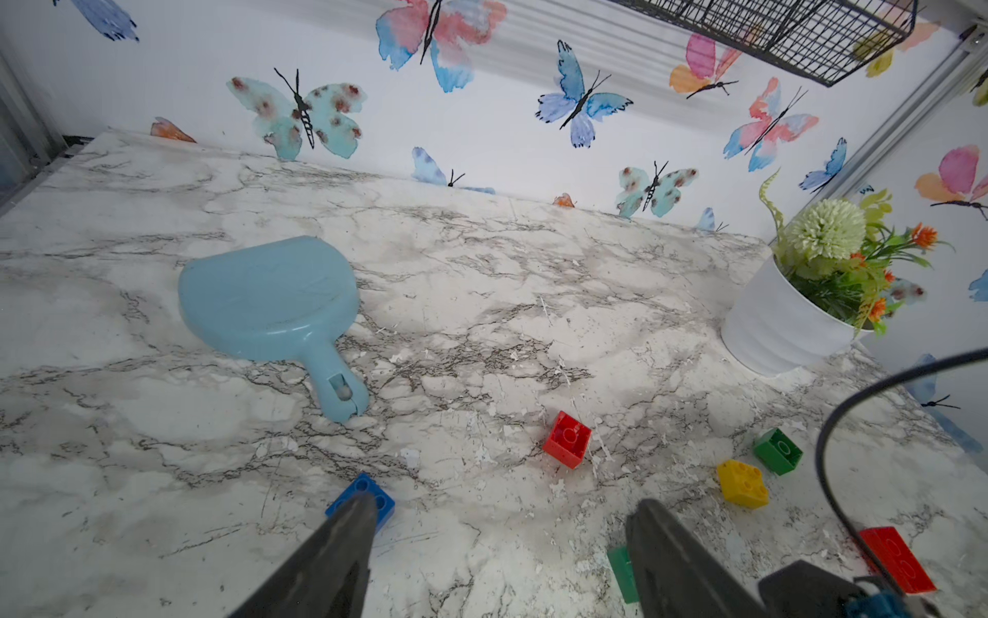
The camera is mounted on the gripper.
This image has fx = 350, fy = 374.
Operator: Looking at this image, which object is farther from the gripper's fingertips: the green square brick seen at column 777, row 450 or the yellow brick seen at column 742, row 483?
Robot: the green square brick
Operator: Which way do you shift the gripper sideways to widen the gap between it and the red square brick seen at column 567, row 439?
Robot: left
